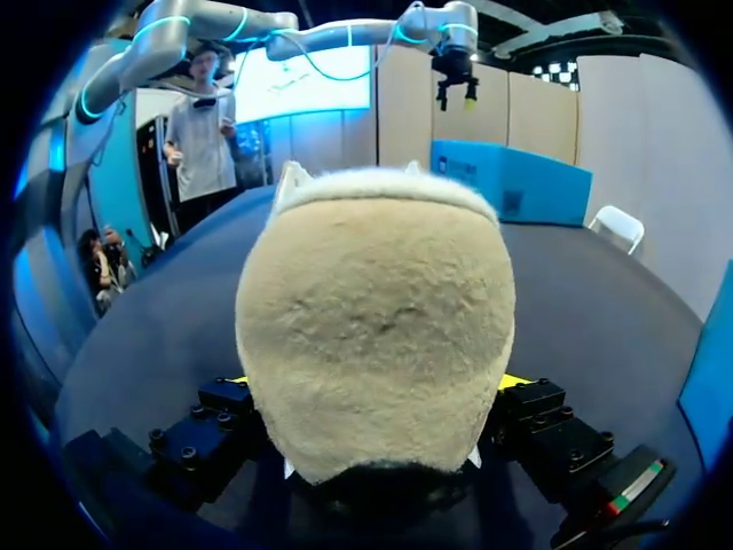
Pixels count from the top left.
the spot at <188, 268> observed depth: 0.3 meters
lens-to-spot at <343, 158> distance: 1.8 meters
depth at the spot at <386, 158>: 1.8 meters
